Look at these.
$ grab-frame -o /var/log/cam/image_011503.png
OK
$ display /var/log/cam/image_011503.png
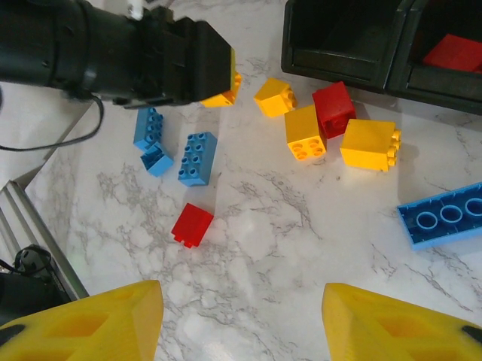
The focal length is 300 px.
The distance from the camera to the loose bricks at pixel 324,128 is 287 mm.
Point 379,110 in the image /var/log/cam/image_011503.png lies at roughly 291 mm from the camera.
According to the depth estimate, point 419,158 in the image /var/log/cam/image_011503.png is 256 mm from the camera.
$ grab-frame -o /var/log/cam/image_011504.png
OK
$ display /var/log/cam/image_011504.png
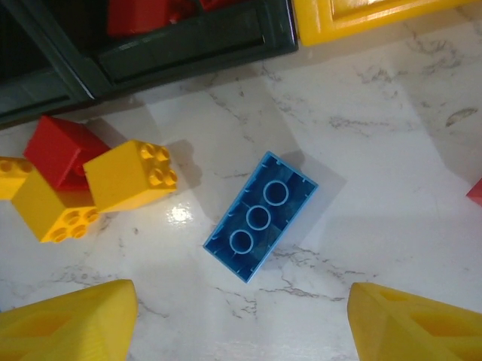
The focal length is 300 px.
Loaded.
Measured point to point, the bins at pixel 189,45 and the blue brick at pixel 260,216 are 96 mm apart.
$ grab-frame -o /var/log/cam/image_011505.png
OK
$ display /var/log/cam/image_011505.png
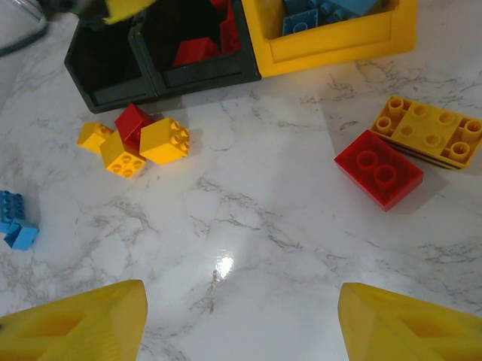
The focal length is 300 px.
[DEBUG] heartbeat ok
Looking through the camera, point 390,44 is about 211 mm away.
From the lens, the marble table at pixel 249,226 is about 254 mm away.
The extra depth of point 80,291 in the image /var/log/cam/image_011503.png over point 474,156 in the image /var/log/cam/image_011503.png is 135 mm.
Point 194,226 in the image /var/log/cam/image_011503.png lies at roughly 315 mm from the camera.
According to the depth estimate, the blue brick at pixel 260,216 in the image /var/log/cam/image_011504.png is 158 mm from the camera.
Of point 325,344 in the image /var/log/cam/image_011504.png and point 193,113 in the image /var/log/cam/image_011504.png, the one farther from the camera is point 193,113 in the image /var/log/cam/image_011504.png.
